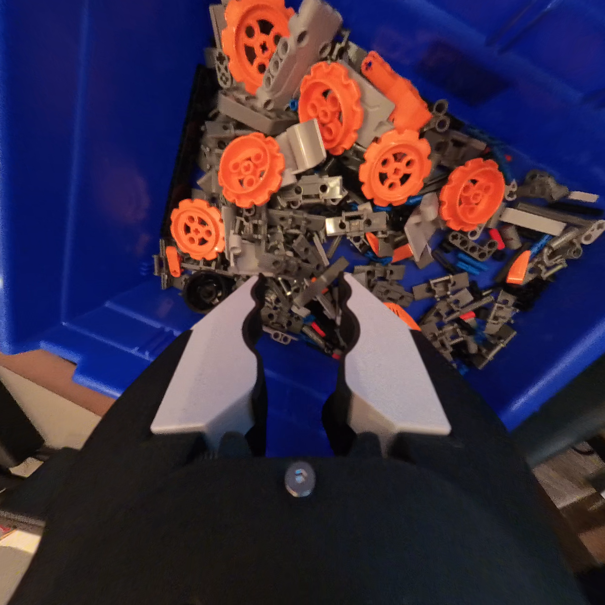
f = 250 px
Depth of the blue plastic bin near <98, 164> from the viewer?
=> 4.7 in
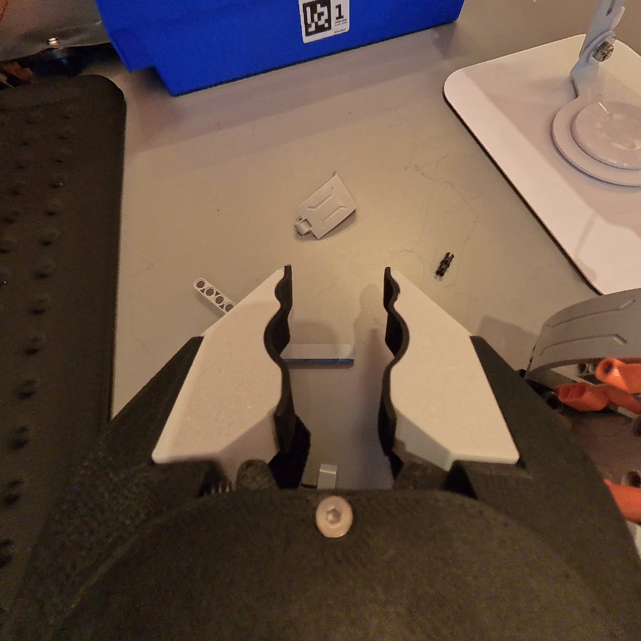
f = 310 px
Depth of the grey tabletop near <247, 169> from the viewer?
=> 8.8 in
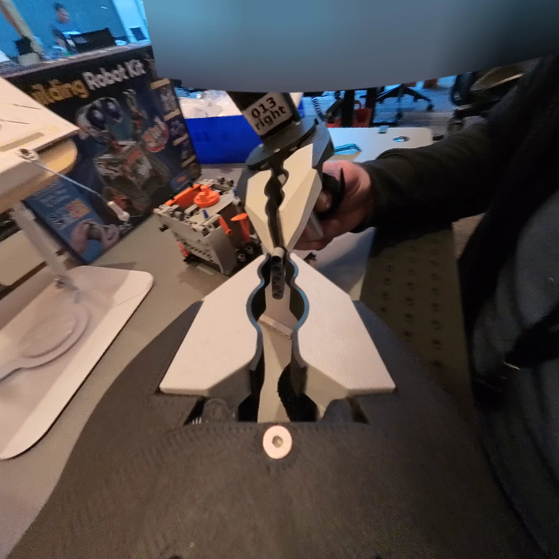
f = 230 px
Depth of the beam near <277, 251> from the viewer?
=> 5.4 in
